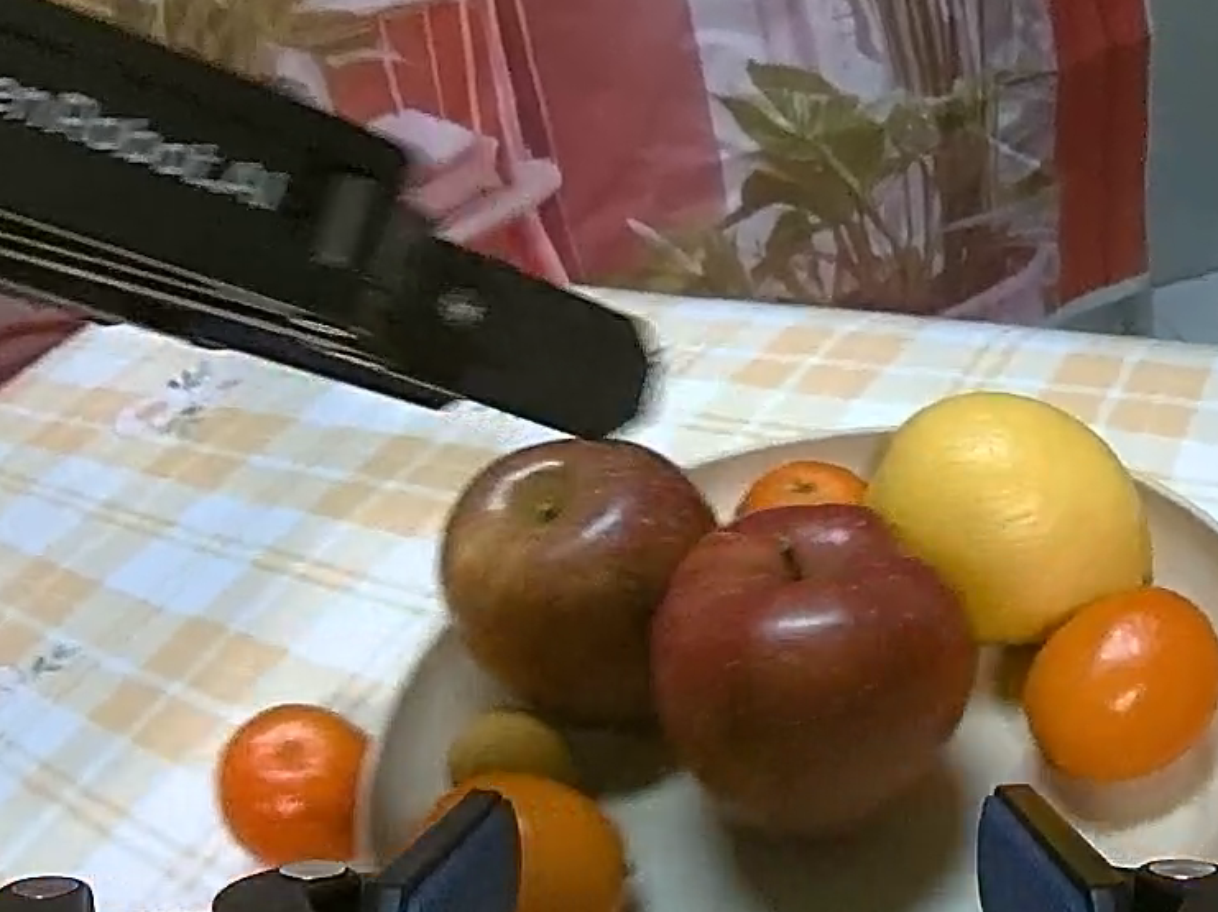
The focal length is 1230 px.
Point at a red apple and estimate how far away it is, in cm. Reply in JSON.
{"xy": [809, 654], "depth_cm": 20.8}
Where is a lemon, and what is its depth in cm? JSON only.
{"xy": [991, 483], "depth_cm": 24.9}
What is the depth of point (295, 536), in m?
0.38
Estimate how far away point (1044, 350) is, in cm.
40.1
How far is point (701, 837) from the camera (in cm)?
25.0
